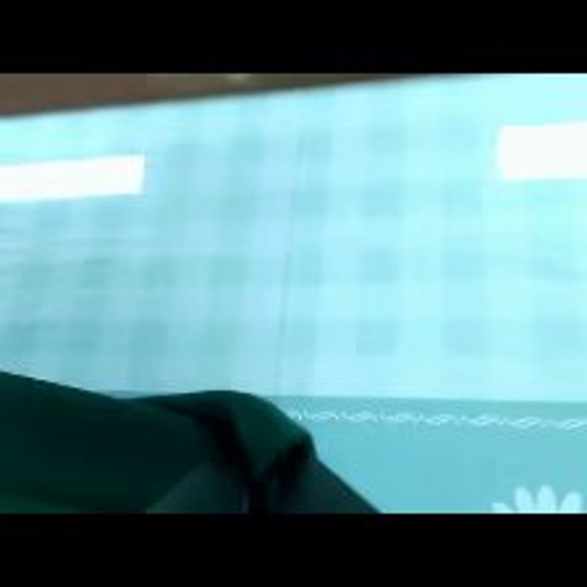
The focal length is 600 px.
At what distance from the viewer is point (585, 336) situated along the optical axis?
0.517m
